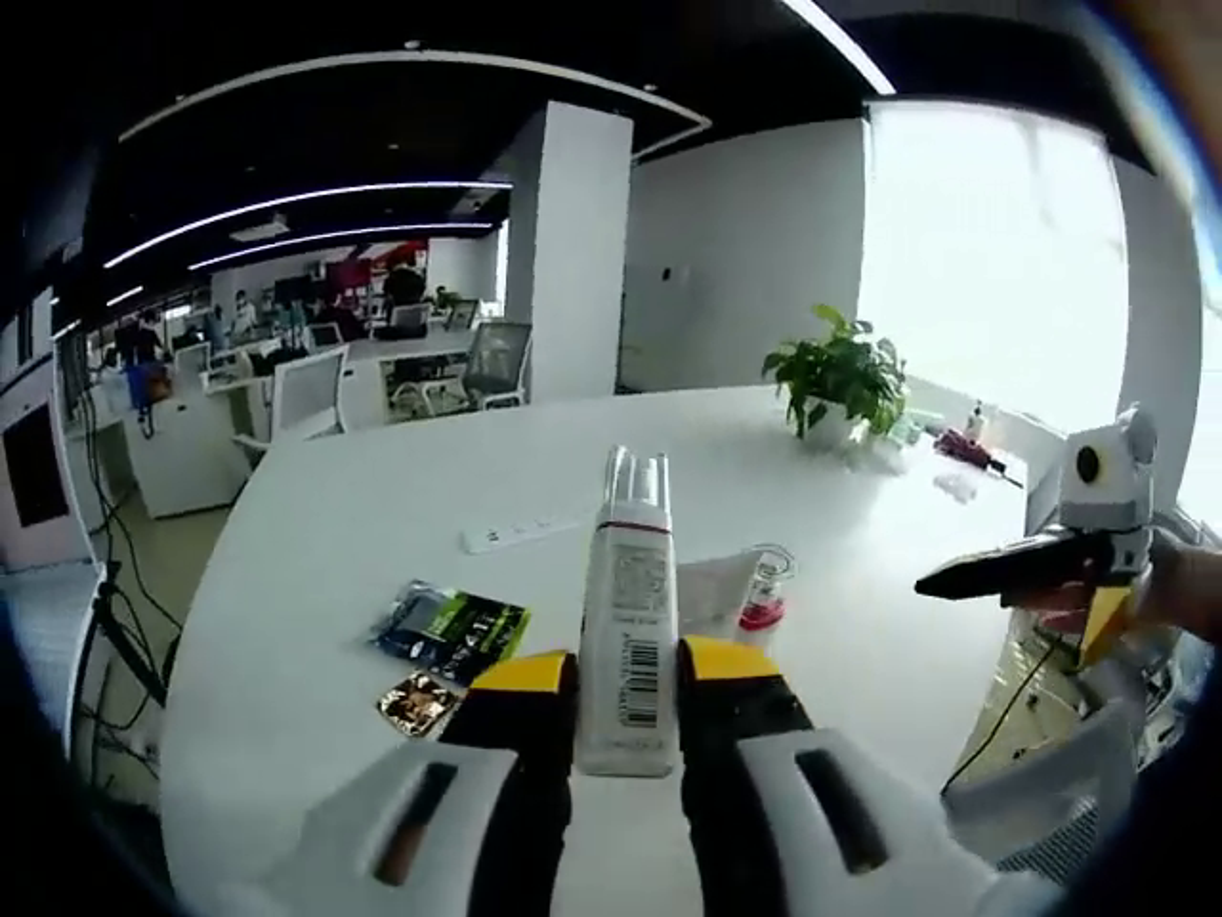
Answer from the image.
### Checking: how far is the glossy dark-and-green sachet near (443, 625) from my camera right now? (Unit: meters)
0.373 m, roughly.

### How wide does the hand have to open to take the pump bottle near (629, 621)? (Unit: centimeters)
I'd put it at 2.7 cm.

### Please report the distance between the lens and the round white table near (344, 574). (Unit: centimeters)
It's 42.2 cm away.

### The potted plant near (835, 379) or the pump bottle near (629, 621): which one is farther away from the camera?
Looks like the potted plant.

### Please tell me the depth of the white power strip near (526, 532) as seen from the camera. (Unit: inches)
Close to 21.8 in.

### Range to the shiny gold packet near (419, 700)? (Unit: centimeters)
About 28.5 cm from the camera.

